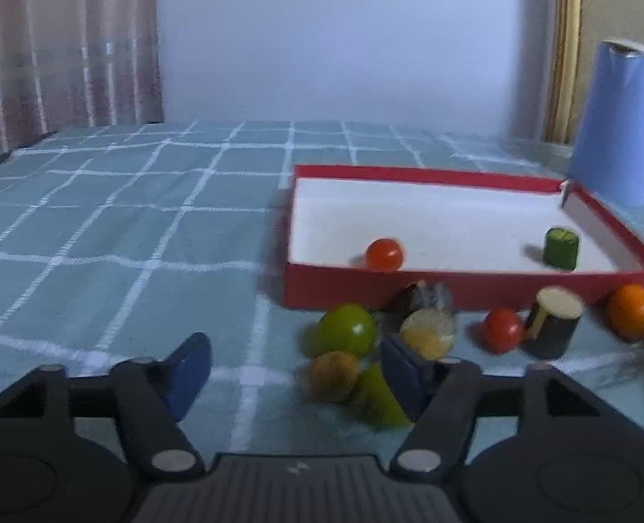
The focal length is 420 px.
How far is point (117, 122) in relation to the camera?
1189 millimetres

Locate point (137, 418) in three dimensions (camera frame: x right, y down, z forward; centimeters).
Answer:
(-3.5, 3.1, 7.2)

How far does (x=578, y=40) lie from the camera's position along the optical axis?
2.650 ft

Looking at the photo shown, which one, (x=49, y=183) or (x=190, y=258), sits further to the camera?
(x=49, y=183)

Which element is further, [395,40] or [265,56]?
[265,56]

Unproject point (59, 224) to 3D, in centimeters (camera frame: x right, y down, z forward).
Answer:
(-25.1, -3.3, 34.4)

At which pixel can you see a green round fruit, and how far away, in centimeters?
(348, 331), 21.3 centimeters

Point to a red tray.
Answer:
(337, 285)

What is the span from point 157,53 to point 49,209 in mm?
1082

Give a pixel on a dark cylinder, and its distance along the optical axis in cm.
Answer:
[553, 331], 22.2 cm

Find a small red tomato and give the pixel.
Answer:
(385, 254)

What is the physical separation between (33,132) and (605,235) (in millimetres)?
1149

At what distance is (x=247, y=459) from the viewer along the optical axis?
63mm

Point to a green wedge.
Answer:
(379, 398)

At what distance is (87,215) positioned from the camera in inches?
14.26

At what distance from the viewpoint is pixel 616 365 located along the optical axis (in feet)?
0.725

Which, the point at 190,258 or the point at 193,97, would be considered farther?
the point at 193,97

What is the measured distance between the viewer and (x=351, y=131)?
67.7 cm

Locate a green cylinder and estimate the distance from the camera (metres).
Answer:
(562, 248), 0.311 metres

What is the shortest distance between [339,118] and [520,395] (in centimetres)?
119.8

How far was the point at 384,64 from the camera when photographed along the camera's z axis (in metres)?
1.084

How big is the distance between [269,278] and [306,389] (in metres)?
0.106

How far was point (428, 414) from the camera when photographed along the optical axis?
79 millimetres
